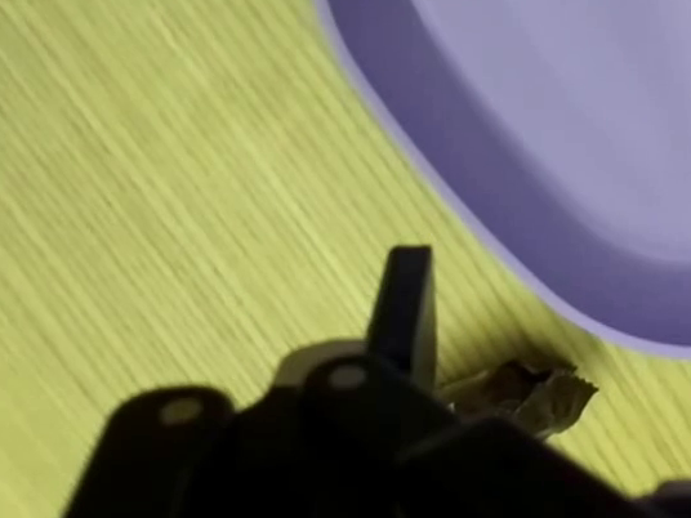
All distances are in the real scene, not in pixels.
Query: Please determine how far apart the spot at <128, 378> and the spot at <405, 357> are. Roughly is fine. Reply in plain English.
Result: A string stretched from the spot at <128, 378> to the spot at <405, 357> would measure 205 millimeters.
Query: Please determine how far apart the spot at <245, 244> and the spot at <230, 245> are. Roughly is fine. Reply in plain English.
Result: A string stretched from the spot at <245, 244> to the spot at <230, 245> would measure 5 millimeters.
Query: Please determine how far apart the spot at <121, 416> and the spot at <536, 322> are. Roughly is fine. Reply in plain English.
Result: A string stretched from the spot at <121, 416> to the spot at <536, 322> would measure 185 millimeters.
